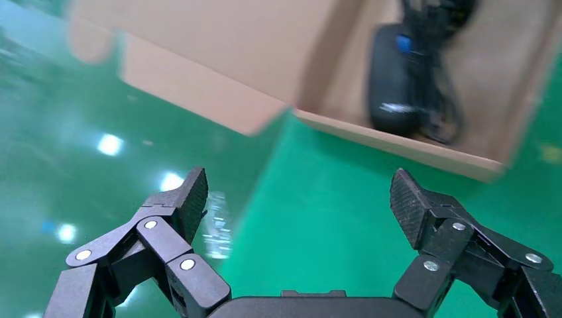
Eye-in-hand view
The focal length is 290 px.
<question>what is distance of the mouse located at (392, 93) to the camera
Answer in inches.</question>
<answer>Estimated at 10.1 inches.</answer>
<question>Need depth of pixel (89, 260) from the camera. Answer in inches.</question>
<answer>Maybe 3.5 inches.</answer>
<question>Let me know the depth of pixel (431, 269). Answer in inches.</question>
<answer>Pixel (431, 269) sits about 3.2 inches away.</answer>
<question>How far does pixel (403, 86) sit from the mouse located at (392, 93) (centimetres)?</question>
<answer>I get 1.1 centimetres.</answer>
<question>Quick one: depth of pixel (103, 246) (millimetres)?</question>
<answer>Pixel (103, 246) sits about 95 millimetres away.</answer>
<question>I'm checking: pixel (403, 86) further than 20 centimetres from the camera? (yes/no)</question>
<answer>Yes</answer>
